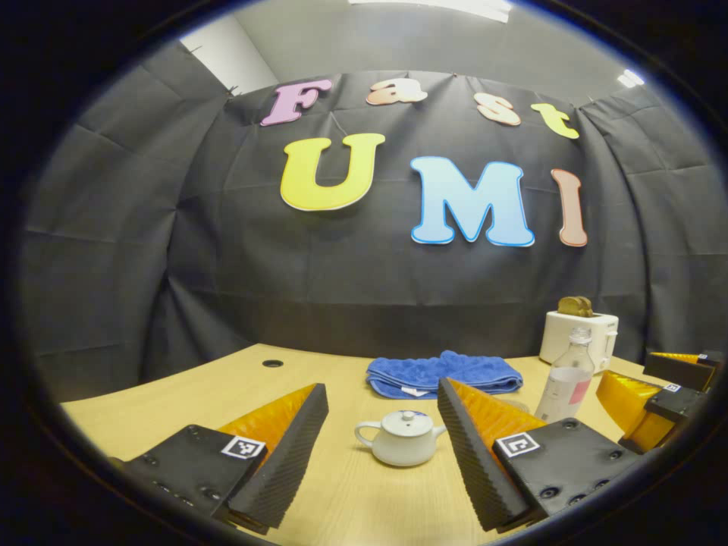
Pixel <410, 114> is farther from the camera than pixel <438, 362> by 18.3 centimetres.
Comparing how far pixel <436, 422> and pixel <232, 378> are from the camera, the nearer is pixel <436, 422>.
In this image, the depth of pixel <538, 390> is roughly 36.2 centimetres.
Between pixel <415, 271> and pixel <435, 421>, the one closer to the camera is pixel <435, 421>.
The distance of pixel <538, 390> from pixel <436, 422> is about 25.8 centimetres.
